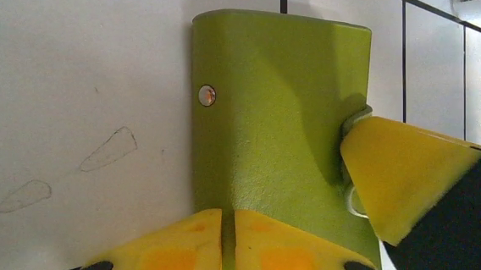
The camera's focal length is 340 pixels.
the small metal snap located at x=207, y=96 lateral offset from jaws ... Left by 0.5 cm.
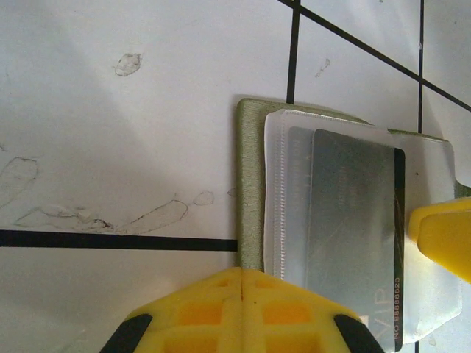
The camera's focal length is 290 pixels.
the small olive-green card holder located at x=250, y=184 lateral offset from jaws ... Right by 0.4 cm.
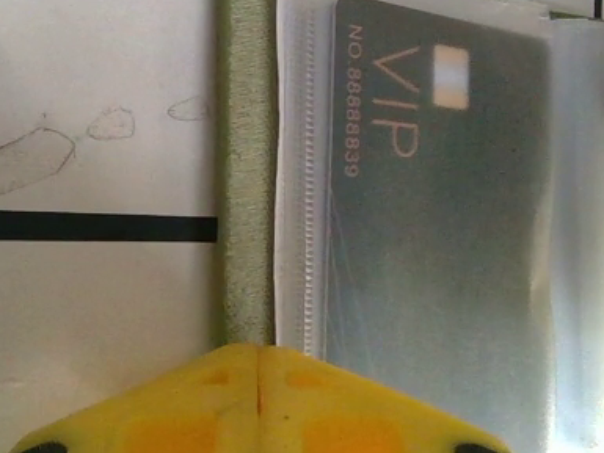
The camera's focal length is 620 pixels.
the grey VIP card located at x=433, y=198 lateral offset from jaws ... Right by 3.2 cm.
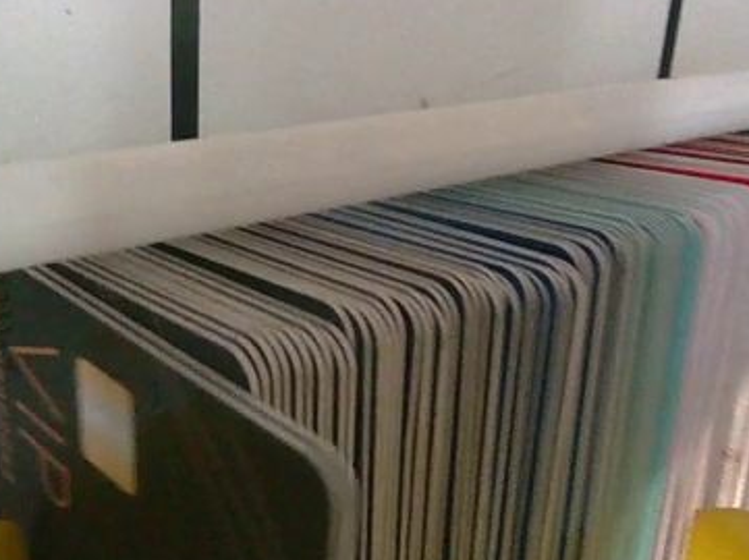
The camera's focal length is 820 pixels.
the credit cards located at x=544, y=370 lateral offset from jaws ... Right by 1.8 cm.
